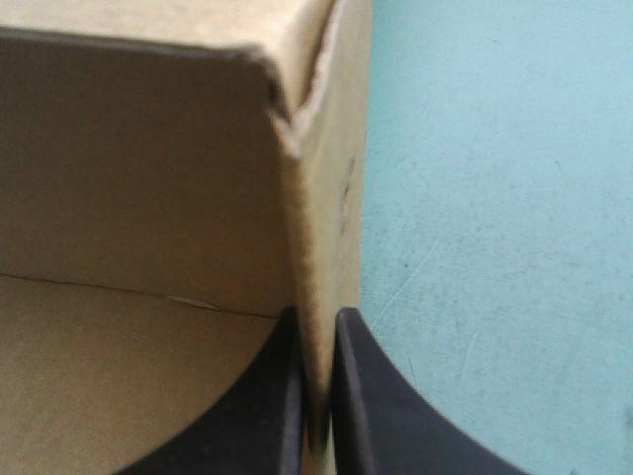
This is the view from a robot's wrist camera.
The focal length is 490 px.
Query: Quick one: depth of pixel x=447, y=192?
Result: The estimated depth of pixel x=447, y=192 from the camera is 29.2 cm.
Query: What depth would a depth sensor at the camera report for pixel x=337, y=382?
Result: The estimated depth of pixel x=337, y=382 from the camera is 9.5 cm.
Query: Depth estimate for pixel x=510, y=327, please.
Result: The distance from the camera to pixel x=510, y=327 is 24.4 cm.
